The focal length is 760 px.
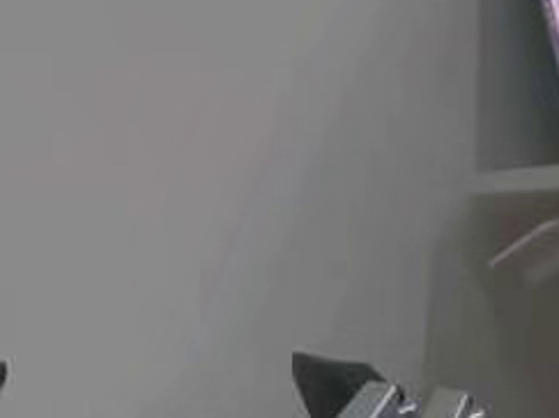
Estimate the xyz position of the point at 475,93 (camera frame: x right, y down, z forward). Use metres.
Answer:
(0.166, -0.101, 0.707)

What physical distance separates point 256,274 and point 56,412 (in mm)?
190

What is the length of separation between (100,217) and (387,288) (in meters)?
0.251

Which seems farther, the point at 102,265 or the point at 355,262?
the point at 355,262

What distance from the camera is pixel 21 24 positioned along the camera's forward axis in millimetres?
551

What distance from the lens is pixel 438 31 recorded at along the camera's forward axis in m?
0.695

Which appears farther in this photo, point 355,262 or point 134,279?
point 355,262

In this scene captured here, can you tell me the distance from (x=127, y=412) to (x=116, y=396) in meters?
0.016

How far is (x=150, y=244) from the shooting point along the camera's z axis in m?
0.583

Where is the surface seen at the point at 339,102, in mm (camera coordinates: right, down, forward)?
(46, -89, 654)

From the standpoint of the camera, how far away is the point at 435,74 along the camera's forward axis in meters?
0.692

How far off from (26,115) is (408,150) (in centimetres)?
32.3

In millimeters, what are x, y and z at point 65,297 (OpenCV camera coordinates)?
(-162, 67, 555)

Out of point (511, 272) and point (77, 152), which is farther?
point (511, 272)

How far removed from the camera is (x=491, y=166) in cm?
70.9

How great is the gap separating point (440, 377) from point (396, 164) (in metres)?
0.185

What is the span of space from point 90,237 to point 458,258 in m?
0.320

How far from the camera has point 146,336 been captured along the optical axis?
57.9 centimetres

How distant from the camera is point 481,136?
2.320 feet

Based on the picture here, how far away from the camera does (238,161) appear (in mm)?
615

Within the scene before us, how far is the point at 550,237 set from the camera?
1.990ft
